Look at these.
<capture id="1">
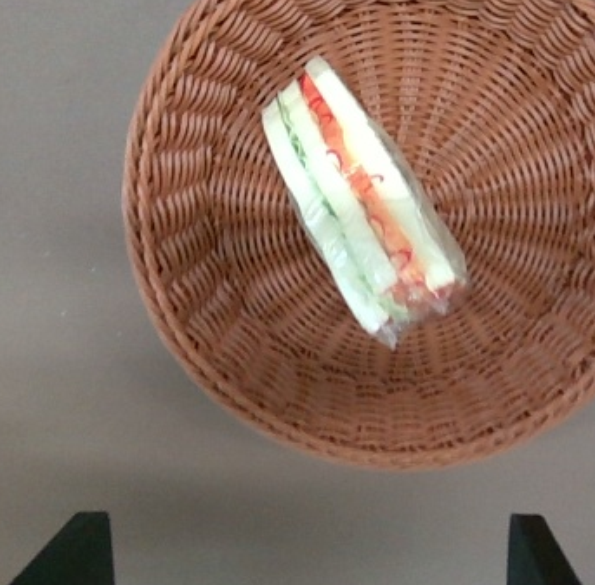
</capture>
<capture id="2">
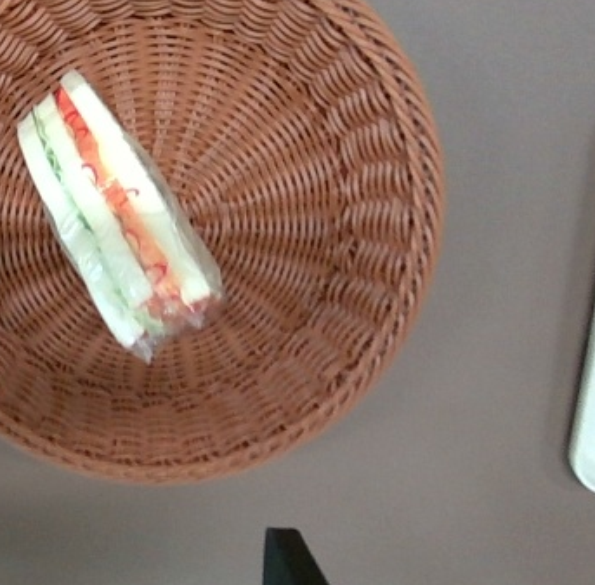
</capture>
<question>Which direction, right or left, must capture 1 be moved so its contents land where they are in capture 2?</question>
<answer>left</answer>
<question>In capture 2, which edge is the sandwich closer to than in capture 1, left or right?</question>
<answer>left</answer>
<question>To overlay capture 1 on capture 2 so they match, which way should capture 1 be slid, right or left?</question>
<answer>left</answer>
